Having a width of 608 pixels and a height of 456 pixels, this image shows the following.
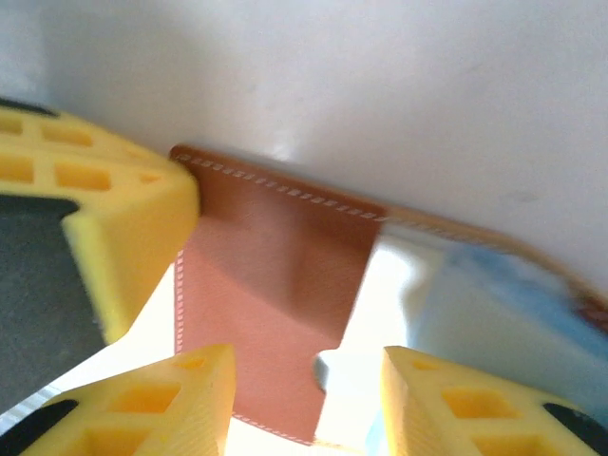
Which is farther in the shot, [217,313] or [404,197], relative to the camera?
[217,313]

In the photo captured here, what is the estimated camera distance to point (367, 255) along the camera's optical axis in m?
0.09

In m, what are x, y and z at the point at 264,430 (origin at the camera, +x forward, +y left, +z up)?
(0.159, 0.016, -0.087)

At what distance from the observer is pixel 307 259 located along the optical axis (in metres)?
0.10

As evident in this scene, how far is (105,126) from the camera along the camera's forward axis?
10.3 cm

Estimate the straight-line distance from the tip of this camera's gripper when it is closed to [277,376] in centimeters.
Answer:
4.4

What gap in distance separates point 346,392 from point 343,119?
0.09m

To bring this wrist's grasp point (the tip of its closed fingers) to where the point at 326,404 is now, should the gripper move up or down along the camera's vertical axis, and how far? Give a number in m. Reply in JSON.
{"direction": "down", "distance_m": 0.030}

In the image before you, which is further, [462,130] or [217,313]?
[217,313]

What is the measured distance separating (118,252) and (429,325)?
0.251ft

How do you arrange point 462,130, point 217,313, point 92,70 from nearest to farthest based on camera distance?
point 462,130, point 92,70, point 217,313

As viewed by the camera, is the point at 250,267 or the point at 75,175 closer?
the point at 75,175

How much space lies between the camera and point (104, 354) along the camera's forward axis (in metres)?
0.17

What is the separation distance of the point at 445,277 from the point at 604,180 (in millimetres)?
37

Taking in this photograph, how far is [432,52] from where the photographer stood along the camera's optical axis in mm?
68

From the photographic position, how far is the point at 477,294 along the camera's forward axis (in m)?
0.09

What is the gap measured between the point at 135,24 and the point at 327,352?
4.11 inches

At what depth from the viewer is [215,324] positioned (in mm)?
126

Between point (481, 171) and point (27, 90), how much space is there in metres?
0.12

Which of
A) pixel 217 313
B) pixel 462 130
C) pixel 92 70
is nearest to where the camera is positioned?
pixel 462 130

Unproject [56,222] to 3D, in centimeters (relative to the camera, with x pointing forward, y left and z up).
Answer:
(6.0, 4.0, 0.1)

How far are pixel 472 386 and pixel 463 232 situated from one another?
0.03 metres

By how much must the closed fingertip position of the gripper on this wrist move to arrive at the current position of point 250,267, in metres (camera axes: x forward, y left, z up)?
(0.013, 0.016, 0.022)

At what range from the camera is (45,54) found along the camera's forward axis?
97 mm

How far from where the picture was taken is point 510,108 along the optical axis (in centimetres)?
6.8

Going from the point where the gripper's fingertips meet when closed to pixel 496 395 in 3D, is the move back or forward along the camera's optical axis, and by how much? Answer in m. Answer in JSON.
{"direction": "back", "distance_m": 0.027}

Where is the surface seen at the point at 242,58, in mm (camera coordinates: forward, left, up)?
(80, 13, 37)
